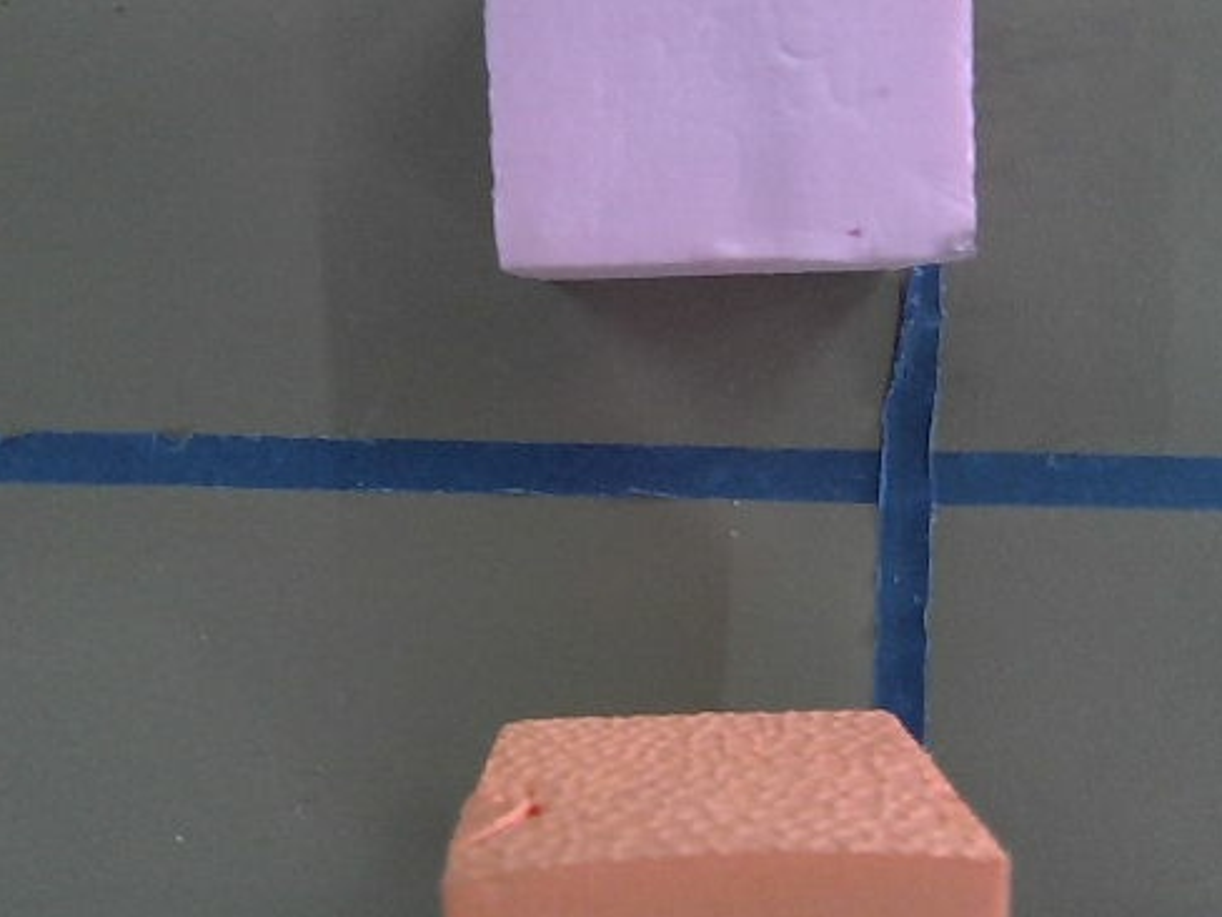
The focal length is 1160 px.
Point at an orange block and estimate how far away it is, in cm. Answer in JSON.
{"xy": [792, 855], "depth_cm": 11.7}
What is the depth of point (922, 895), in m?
0.116
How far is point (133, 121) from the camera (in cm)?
20.7
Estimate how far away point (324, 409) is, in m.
0.210
